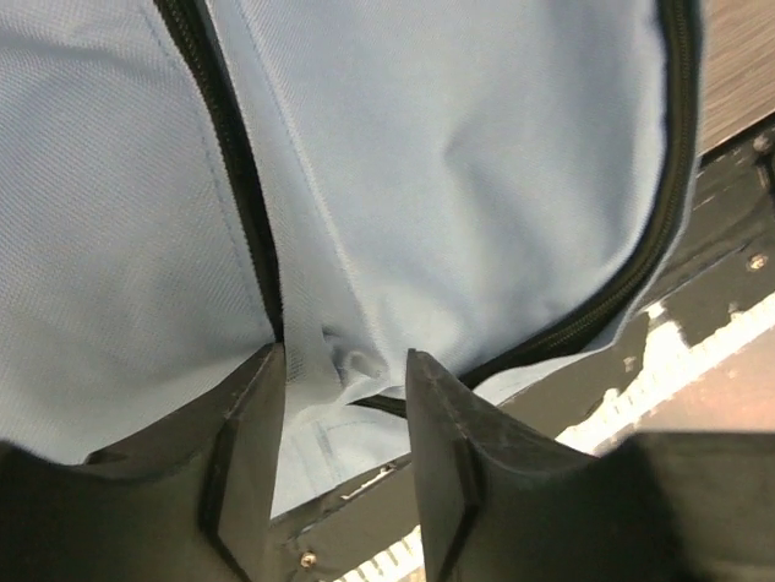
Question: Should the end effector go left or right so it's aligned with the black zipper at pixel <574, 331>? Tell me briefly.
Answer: With the gripper as reference, the black zipper at pixel <574, 331> sits to the right.

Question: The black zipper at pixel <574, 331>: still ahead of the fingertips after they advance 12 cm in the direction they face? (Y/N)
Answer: N

